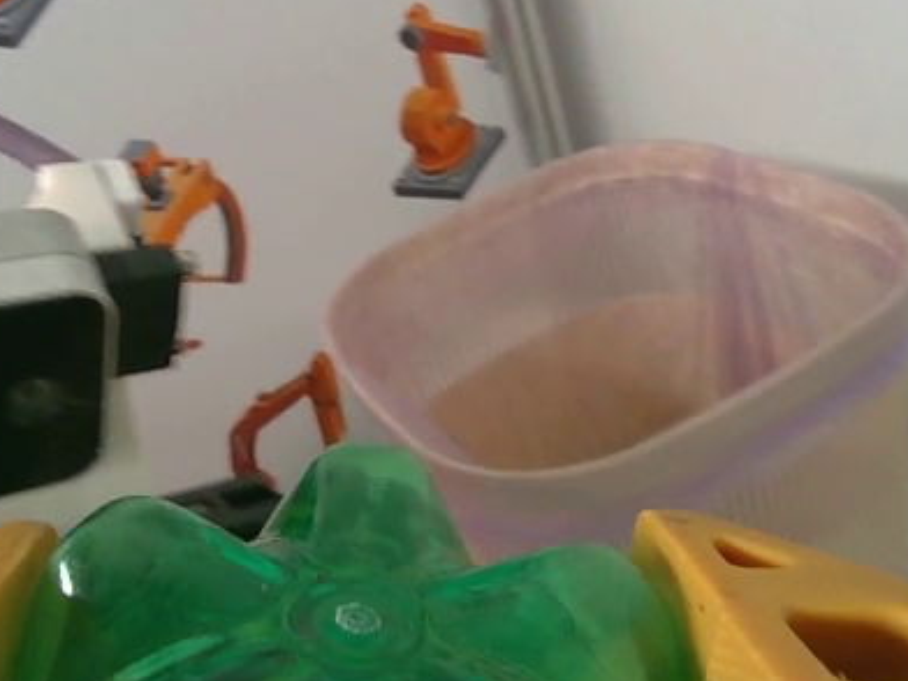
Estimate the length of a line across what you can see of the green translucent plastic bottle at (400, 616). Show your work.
Real span ≈ 5.9 cm
Edges: (31, 616), (672, 616)
Apparent span = 672 - 31 = 641 px
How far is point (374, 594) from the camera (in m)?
0.08
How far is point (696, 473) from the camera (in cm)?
33.6
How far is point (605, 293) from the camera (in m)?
0.59
